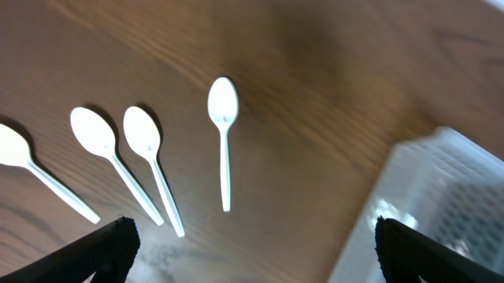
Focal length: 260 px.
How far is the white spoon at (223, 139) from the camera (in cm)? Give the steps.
Real span ≈ 16.6 cm
Edge pixels: (223, 77), (223, 207)
Span in pixels = 207 - 77 = 130 px
Distance from the camera = focal length * real span / span in pixels = 260 * 16.6 / 130 = 33.2 cm
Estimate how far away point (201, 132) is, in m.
0.329
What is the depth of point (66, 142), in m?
0.304
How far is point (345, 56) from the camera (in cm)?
36.6
